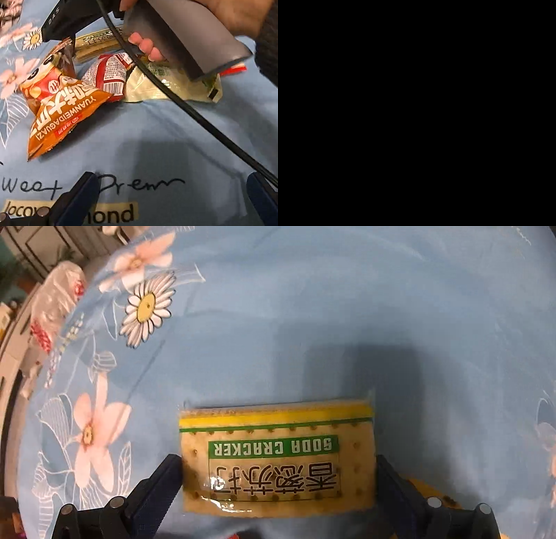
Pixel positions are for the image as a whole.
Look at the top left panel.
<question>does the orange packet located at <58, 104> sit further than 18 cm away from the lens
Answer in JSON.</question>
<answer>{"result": false}</answer>
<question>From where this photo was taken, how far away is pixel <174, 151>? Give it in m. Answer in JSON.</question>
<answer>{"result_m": 0.128}</answer>
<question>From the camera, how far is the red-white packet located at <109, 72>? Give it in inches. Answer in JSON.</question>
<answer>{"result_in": 6.6}</answer>
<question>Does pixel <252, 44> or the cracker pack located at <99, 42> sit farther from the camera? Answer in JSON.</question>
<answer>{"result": "pixel <252, 44>"}</answer>
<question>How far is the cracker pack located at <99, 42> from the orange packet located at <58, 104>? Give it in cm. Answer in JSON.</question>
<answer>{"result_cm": 13.8}</answer>
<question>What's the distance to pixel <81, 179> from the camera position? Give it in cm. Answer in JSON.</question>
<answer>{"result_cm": 9.8}</answer>
